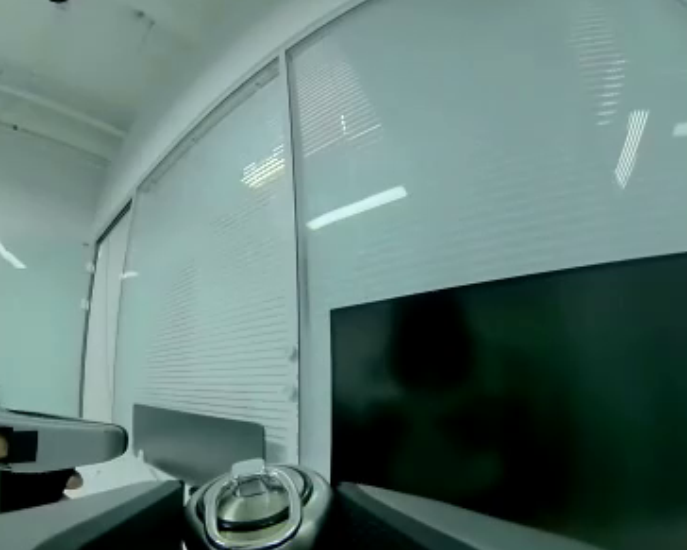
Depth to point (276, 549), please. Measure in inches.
Point (276, 549) sits about 2.4 inches away.

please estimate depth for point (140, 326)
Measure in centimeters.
110.1 centimeters, roughly.

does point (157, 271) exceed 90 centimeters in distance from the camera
yes

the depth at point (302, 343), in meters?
0.645 meters, roughly.

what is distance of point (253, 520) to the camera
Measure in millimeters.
That's 67 millimeters.

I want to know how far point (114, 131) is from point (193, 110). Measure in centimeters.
Close to 170.4 centimeters.

